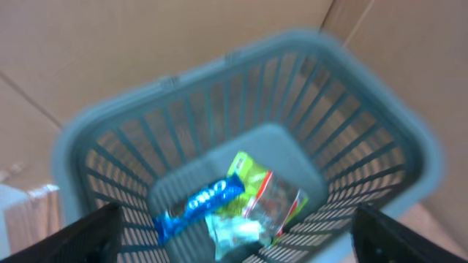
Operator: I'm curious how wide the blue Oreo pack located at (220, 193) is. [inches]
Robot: 1.9 in
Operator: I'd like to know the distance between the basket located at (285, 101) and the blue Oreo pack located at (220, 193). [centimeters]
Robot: 23.7 cm
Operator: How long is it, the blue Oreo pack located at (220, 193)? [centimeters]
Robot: 18.7 cm
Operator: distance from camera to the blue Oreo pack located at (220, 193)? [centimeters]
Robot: 47.4 cm
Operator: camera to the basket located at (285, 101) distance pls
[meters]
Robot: 0.516 m
